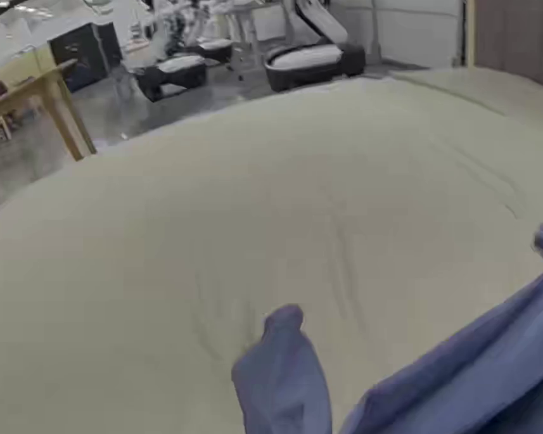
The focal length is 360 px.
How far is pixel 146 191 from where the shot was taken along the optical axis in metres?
0.663

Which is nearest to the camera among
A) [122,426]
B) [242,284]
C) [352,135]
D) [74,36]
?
[122,426]

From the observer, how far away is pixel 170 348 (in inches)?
13.12

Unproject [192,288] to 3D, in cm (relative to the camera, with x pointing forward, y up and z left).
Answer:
(40.2, -7.9, 9.1)

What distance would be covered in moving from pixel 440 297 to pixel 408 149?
14.35 inches

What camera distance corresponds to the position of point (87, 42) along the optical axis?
6441mm

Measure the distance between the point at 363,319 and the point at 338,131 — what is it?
49.8cm

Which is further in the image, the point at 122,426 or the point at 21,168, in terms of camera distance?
the point at 21,168

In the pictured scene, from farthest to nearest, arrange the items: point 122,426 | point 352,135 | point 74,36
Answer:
1. point 74,36
2. point 352,135
3. point 122,426

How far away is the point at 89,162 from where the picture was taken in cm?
93.6

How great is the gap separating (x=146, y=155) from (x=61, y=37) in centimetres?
754.8

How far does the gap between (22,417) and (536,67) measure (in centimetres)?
145.9

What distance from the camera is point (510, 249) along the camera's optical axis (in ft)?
1.189

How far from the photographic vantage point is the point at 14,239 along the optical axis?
0.664 meters

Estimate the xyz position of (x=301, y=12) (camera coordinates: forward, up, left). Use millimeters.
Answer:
(2404, 1500, -176)

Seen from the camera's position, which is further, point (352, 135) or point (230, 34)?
point (230, 34)

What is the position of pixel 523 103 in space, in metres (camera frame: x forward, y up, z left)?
(0.794, 0.346, -0.649)

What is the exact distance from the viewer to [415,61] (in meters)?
2.933

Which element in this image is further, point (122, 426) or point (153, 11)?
point (153, 11)

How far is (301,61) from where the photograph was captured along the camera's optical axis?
7.993 ft

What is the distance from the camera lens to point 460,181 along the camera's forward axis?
0.502 meters

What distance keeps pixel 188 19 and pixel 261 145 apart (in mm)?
4710

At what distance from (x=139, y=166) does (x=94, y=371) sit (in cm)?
55.4
